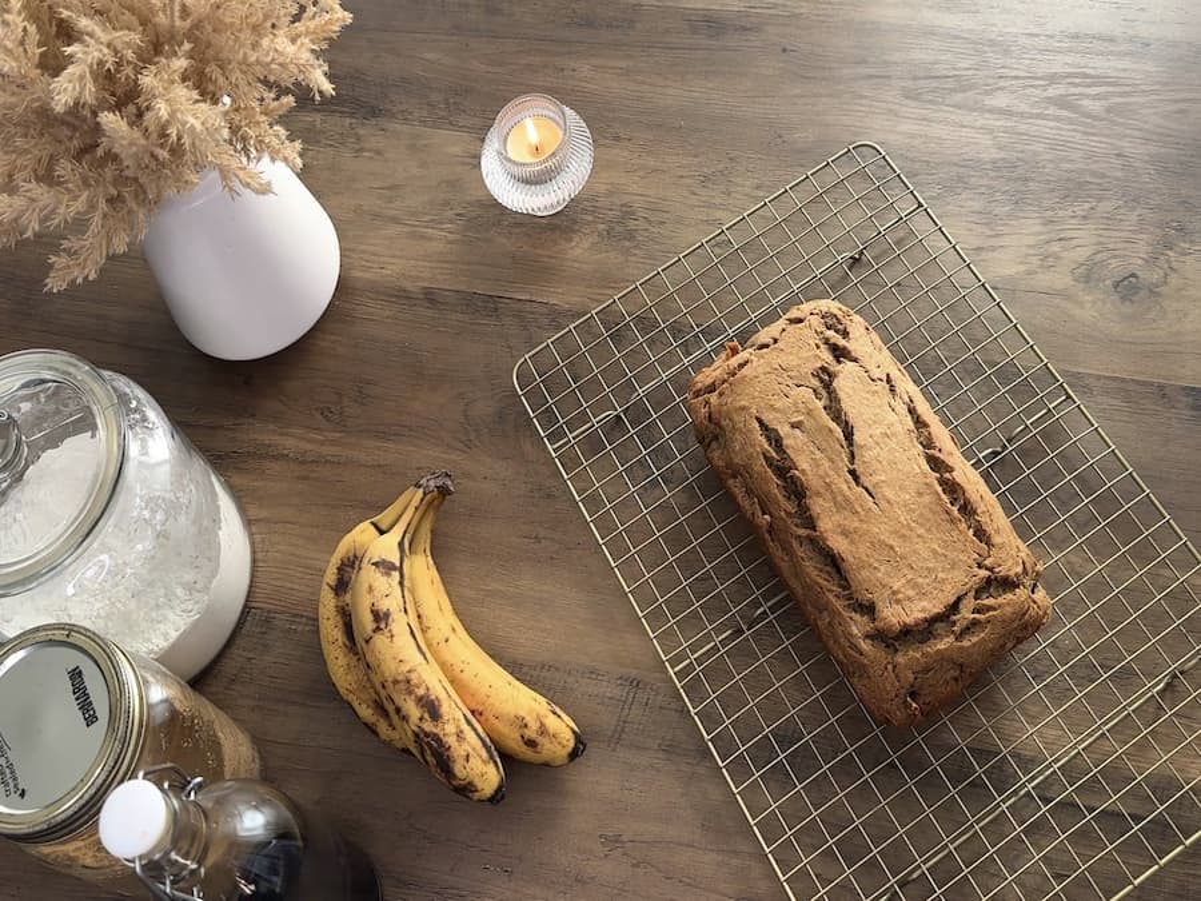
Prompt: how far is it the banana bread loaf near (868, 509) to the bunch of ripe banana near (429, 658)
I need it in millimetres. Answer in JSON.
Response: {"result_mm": 245}

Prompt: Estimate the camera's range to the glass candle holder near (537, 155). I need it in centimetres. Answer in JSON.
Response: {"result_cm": 100.3}

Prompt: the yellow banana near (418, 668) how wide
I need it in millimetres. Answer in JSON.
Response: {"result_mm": 34}

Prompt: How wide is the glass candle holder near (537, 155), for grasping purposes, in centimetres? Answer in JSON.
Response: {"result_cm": 6.7}

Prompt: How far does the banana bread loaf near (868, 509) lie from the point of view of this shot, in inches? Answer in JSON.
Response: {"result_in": 34.0}

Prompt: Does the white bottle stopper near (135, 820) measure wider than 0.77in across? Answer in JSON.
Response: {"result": true}

